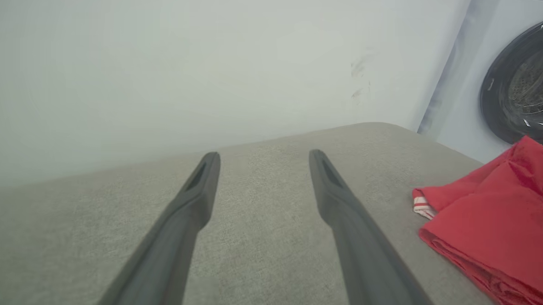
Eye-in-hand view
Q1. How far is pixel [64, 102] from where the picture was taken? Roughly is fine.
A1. It's 401 mm away.

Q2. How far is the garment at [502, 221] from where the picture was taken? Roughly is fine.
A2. It's 218 mm away.

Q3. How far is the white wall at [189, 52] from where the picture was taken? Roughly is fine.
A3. It's 457 mm away.

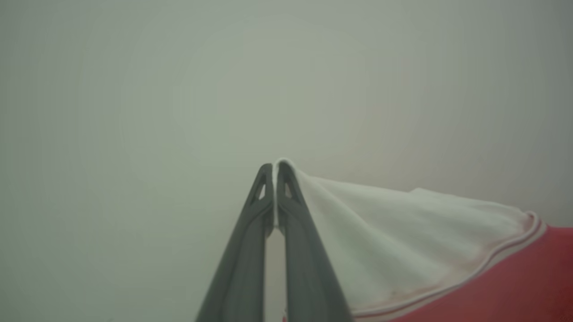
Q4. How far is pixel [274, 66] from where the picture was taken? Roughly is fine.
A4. It's 383 mm away.

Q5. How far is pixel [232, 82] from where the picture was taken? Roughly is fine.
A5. It's 369 mm away.

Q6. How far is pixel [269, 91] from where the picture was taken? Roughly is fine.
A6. It's 389 mm away.

